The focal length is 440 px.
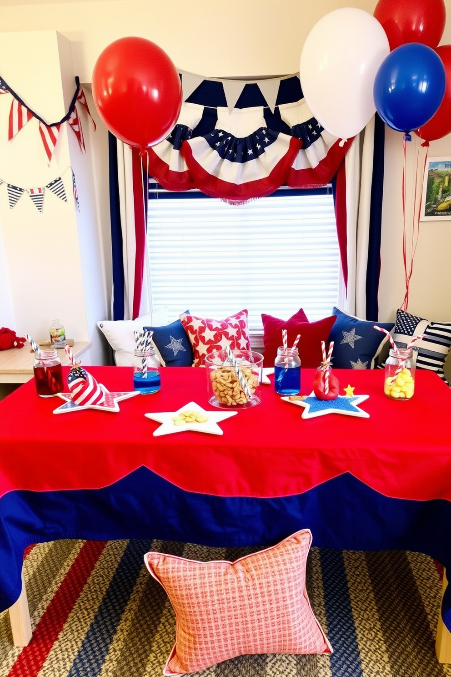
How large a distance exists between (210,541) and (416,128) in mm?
1775

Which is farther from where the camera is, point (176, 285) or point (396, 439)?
point (176, 285)

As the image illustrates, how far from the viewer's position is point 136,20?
8.45 ft

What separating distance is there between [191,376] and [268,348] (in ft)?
3.05

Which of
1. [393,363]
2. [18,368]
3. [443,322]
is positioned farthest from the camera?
[443,322]

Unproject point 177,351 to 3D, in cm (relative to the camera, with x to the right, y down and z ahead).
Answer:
(-28, 7, 261)

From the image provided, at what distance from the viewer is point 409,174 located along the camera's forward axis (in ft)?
8.95

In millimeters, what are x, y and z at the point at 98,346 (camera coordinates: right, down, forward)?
(-856, 57, 2992)

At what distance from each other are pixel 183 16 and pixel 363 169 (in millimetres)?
1370

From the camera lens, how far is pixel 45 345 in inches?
108

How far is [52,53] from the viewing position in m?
2.42

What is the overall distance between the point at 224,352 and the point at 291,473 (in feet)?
1.67

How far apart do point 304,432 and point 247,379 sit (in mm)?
289

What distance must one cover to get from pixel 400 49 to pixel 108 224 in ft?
6.73

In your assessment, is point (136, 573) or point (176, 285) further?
point (176, 285)

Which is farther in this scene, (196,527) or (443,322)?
(443,322)

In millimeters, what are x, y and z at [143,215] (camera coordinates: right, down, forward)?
(-533, -798, 2871)

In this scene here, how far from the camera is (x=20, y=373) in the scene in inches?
92.6

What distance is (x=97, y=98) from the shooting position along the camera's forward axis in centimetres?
186

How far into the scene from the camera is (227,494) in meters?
1.36

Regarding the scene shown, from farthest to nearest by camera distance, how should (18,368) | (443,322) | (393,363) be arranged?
(443,322) → (18,368) → (393,363)

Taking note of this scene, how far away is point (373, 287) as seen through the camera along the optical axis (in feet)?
9.27

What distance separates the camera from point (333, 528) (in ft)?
4.59
